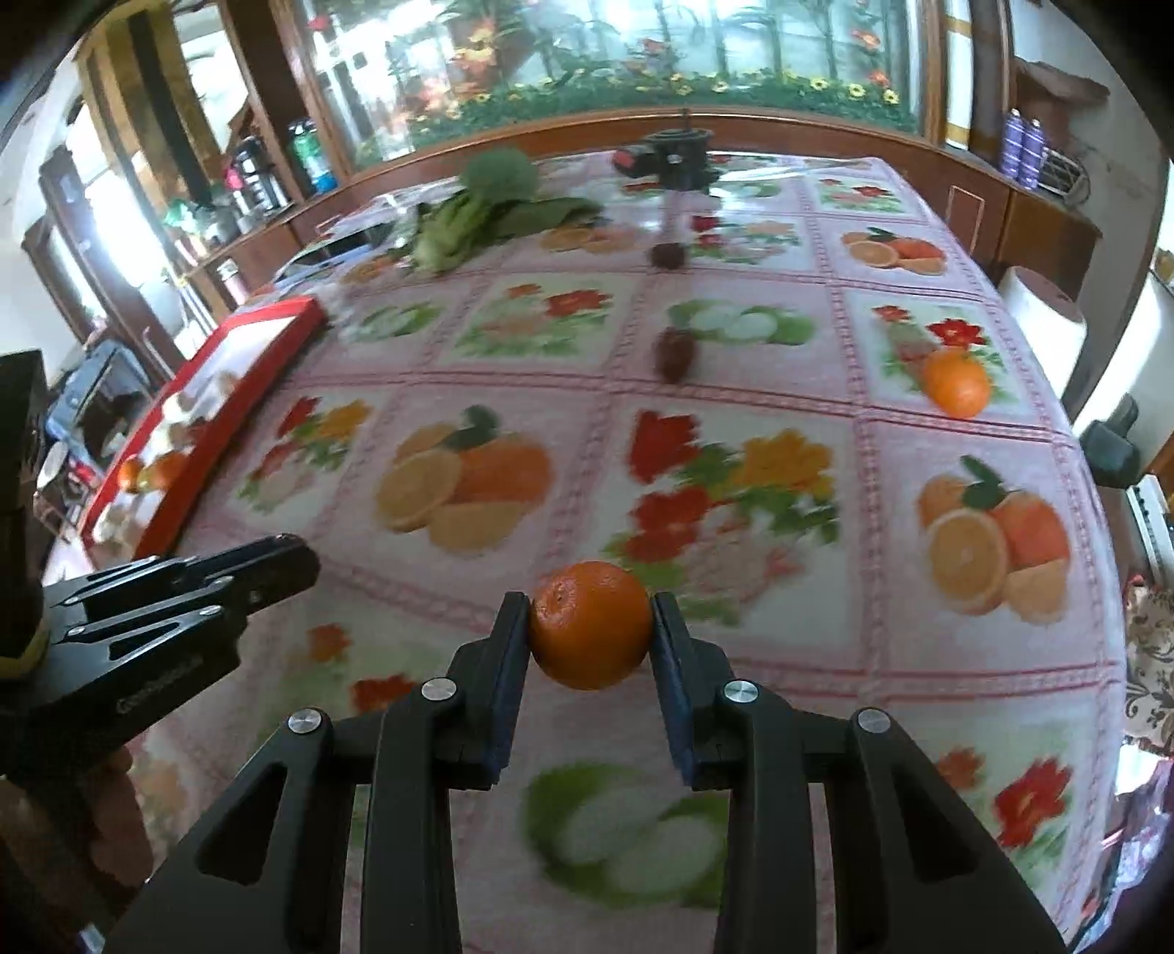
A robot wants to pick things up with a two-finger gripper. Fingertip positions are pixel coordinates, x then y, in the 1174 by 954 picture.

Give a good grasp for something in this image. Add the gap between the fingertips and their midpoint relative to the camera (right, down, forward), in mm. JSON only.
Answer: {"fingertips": [[645, 326], [712, 385]], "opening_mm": 59, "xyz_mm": [46, -68, 216]}

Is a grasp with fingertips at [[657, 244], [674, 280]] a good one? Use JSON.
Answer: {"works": true}

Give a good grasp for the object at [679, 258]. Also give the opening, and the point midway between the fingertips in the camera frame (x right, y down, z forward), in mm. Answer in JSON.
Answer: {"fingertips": [[619, 260], [719, 257]], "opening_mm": 69, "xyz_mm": [59, -158, 276]}

